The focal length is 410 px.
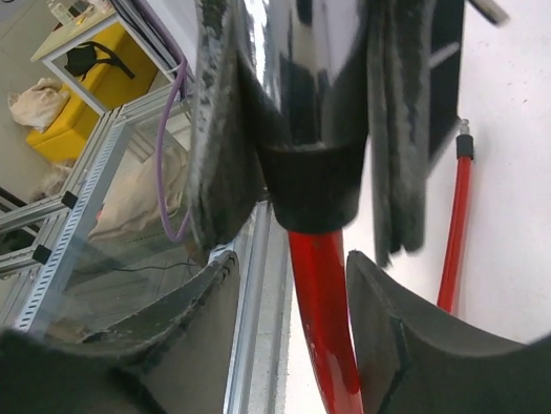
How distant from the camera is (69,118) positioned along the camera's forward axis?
2.48 meters

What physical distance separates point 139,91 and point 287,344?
293.6 centimetres

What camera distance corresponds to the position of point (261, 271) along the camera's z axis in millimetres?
475

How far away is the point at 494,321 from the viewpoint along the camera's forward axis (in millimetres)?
320

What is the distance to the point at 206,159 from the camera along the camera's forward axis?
2.64 inches

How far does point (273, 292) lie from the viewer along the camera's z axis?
1.472ft

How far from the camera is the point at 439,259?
0.37 m

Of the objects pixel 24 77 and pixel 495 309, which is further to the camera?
pixel 24 77

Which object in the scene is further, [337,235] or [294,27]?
[337,235]

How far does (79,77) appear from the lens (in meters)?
2.84

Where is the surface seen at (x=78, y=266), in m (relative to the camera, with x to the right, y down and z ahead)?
(-0.371, 0.112, 0.786)

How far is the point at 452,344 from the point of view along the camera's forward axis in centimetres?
6.5

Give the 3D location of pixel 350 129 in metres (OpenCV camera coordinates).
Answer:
(0.013, -0.013, 0.069)

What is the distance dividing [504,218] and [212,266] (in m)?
0.34

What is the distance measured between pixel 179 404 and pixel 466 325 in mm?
56

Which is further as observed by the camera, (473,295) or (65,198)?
(65,198)

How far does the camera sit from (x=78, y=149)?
8.521 feet

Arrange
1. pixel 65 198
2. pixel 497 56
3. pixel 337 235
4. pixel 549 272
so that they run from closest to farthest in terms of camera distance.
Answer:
pixel 337 235, pixel 549 272, pixel 497 56, pixel 65 198

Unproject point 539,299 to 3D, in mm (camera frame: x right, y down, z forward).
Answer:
(211, 74, 312)

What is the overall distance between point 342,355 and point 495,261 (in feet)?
0.97

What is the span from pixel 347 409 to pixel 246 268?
377mm

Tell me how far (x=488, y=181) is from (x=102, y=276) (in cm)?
74.7

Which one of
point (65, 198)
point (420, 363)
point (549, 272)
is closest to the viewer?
point (420, 363)
